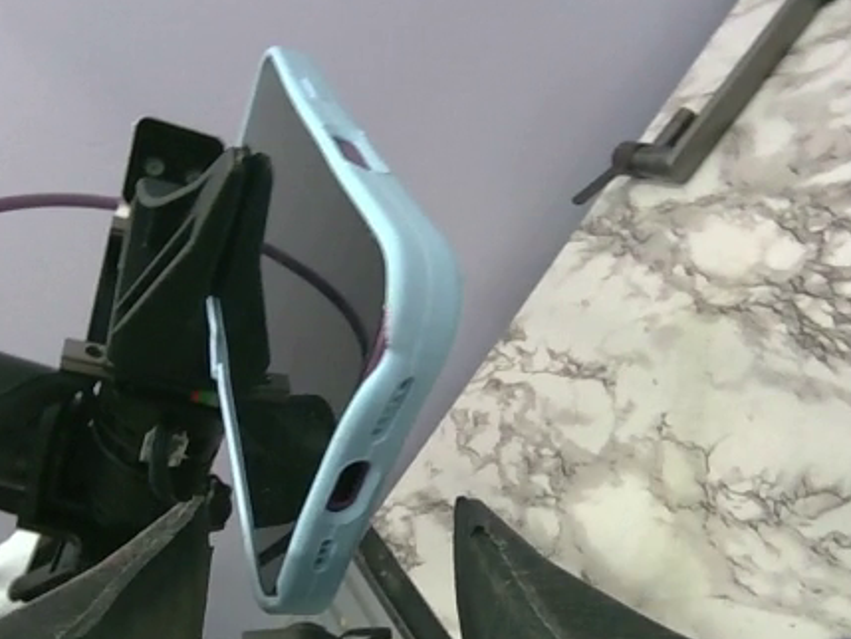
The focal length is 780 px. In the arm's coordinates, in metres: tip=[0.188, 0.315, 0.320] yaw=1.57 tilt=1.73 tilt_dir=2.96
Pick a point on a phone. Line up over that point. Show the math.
Phone: at (360, 276)
Going straight down, the gripper lands at: (328, 518)
Gap right in the image: about 0.041 m
Gap up in the image: about 0.004 m
Image right, in the arm's axes = (cos(yaw), sin(yaw)) = (cos(1.57), sin(1.57)) = (0.001, 1.000)
Image up, in the arm's axes = (-sin(yaw), cos(yaw)) = (-1.000, 0.001)
Move = gap right * image right + gap up * image up = 0.041 * (0.001, 1.000) + 0.004 * (-1.000, 0.001) = (-0.004, 0.041) m
Goal = tip + move = (0.188, 0.315) + (-0.004, 0.041) = (0.184, 0.356) m
Length of the move = sqrt((-0.004)^2 + 0.041^2) = 0.041 m
Lined up before moving (within 0.02 m)? 0.041 >= 0.02, so no
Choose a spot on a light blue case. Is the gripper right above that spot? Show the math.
Light blue case: at (421, 272)
Going straight down, the gripper lands at: (328, 518)
Gap right in the image: about 0.052 m
Gap up in the image: about -0.010 m (as if seen from straight overhead; perspective puts the point's pixel above the landing spot)
Image right, in the arm's axes = (cos(yaw), sin(yaw)) = (cos(1.57), sin(1.57)) = (0.001, 1.000)
Image up, in the arm's axes = (-sin(yaw), cos(yaw)) = (-1.000, 0.001)
Move = gap right * image right + gap up * image up = 0.052 * (0.001, 1.000) + (-0.010) * (-1.000, 0.001) = (0.010, 0.052) m
Goal = tip + move = (0.188, 0.315) + (0.010, 0.052) = (0.198, 0.367) m
Length of the move = sqrt(0.010^2 + 0.052^2) = 0.053 m
Lined up (within 0.02 m)? 0.053 >= 0.02, so no
